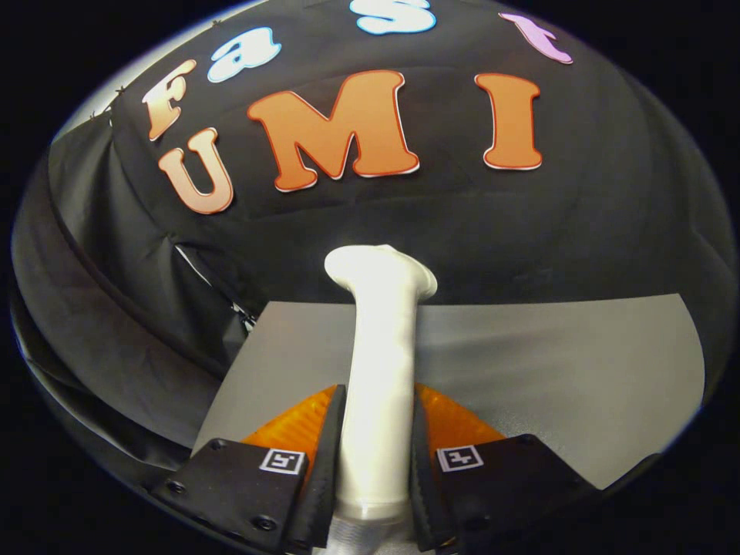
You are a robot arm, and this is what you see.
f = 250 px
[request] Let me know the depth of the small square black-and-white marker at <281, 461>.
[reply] ~5.7 cm.
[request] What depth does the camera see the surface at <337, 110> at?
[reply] ~45.8 cm.
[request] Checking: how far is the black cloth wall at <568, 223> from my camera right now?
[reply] ~57.0 cm.
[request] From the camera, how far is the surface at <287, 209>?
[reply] ~69.2 cm.
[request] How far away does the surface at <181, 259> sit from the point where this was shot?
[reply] ~104.4 cm.
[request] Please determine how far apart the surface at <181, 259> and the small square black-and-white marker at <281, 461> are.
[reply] ~138.4 cm.
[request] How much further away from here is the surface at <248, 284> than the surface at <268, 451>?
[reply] ~100.4 cm.
